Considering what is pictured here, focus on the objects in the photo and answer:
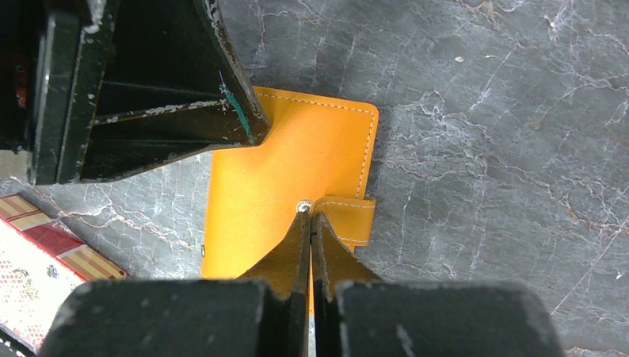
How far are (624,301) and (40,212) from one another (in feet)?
1.051

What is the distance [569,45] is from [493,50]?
29 mm

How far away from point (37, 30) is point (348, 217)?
122 millimetres

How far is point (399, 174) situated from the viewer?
166 mm

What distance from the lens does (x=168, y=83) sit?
0.344 ft

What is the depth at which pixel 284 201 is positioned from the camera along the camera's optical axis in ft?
0.526

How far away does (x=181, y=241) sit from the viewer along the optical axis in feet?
0.648

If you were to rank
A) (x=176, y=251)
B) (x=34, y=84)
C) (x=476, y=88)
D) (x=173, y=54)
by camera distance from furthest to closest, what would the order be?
(x=176, y=251)
(x=476, y=88)
(x=173, y=54)
(x=34, y=84)

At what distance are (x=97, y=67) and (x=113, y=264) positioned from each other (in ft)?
0.566

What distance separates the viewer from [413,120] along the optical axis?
6.30 inches

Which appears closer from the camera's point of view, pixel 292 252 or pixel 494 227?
pixel 292 252

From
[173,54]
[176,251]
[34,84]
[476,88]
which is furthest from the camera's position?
[176,251]

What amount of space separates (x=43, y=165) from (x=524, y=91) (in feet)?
0.574

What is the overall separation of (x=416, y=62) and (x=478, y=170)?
58 millimetres

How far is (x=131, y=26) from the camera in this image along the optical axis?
8.6cm

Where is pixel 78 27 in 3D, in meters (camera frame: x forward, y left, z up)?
(0.067, 0.047, 0.030)

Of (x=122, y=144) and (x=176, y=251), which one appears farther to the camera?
(x=176, y=251)

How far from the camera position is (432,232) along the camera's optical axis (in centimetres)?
16.7

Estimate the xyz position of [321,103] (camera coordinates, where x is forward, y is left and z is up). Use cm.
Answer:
(15.4, -0.3, 3.4)

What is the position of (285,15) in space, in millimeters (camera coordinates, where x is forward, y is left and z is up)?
(164, 14, 78)

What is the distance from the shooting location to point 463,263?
16.7 centimetres

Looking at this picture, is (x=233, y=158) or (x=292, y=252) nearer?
(x=292, y=252)

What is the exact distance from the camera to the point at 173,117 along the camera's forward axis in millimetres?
115
